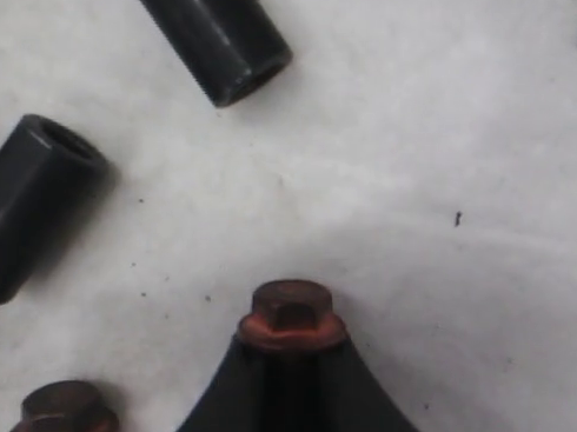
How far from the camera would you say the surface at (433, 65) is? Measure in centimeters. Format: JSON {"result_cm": 10.3}
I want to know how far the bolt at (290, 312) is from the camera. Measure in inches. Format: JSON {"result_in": 4.0}
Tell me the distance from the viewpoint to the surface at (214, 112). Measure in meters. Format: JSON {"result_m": 0.106}
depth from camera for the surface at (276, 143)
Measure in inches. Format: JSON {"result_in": 4.2}
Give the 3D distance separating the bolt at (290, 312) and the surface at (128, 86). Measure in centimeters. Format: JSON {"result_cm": 5.0}
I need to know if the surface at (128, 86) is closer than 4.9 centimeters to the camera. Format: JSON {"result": false}
